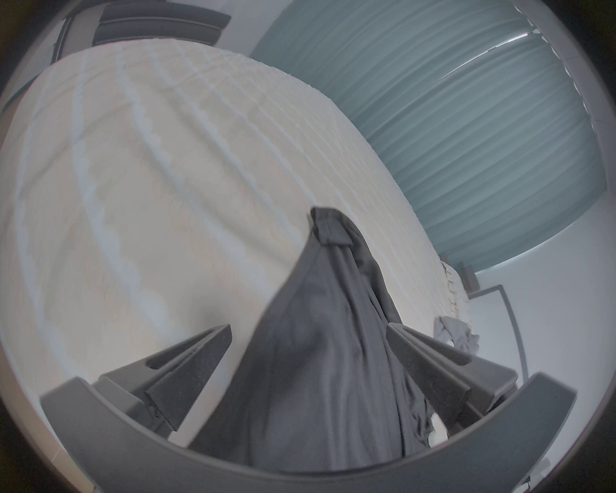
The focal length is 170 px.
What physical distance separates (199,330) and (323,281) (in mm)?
124

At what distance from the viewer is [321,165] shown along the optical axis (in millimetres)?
310

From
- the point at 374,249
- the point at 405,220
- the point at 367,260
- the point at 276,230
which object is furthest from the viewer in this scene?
the point at 405,220

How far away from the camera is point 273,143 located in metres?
0.234

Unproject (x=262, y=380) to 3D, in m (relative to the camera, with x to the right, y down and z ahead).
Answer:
(-0.032, 0.098, 0.099)

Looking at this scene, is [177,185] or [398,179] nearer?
[177,185]

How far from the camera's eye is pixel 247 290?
0.127 m

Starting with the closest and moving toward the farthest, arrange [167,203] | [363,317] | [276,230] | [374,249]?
1. [167,203]
2. [276,230]
3. [363,317]
4. [374,249]

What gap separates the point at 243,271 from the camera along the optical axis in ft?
0.431

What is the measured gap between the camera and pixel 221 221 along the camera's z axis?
0.134m

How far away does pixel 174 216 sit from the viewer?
108 millimetres

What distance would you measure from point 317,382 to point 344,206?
265mm

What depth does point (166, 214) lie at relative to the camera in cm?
10.4

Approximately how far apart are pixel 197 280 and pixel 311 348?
111mm

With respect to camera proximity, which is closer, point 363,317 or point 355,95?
point 363,317

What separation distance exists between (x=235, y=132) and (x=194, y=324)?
22.7 centimetres

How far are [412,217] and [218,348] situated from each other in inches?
40.54

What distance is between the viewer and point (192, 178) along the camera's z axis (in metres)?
0.128

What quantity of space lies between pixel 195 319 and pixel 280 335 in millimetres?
66

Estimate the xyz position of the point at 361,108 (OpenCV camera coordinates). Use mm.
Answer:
(442, -1124, 1083)

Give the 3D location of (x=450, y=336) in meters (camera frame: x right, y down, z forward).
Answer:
(0.468, 0.294, 0.395)

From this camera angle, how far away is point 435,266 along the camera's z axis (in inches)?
32.12

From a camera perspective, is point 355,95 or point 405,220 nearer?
point 405,220
